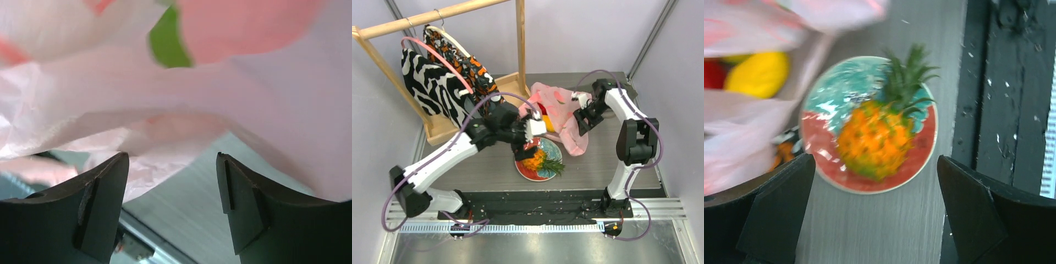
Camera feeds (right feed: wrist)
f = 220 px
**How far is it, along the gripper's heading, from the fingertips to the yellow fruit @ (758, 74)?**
20.7 cm

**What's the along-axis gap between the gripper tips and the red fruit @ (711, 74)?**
20.7 cm

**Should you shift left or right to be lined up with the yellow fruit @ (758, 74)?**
Left

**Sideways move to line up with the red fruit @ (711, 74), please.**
26.1 cm left

